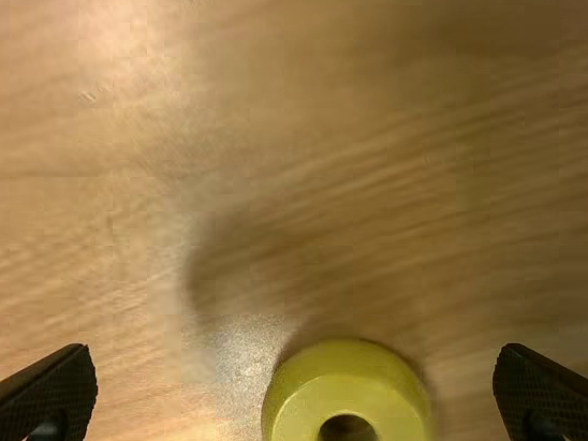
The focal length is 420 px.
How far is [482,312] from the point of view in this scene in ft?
0.406

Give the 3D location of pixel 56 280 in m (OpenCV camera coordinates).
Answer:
(-0.077, 0.019, 0.133)

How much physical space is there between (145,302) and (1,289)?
49 millimetres

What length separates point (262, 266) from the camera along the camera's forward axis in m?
0.127

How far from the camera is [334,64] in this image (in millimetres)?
117

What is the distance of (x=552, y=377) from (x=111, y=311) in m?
0.120

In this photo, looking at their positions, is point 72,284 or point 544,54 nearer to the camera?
point 544,54

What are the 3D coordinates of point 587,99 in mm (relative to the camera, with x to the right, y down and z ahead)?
(79, -33, 113)

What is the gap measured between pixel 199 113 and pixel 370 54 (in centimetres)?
5.1

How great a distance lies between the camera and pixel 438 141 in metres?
0.118

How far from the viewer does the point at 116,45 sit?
121 millimetres

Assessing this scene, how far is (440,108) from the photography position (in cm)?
11.7

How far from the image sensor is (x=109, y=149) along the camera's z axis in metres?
0.126

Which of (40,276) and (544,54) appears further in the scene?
(40,276)

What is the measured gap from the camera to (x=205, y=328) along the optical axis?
13.1cm

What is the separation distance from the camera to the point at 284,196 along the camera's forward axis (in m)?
0.123

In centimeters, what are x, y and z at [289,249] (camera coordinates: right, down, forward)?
(-0.1, 0.9, 12.6)

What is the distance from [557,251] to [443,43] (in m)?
0.067

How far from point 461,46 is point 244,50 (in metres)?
0.060

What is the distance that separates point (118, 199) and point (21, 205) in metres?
0.032
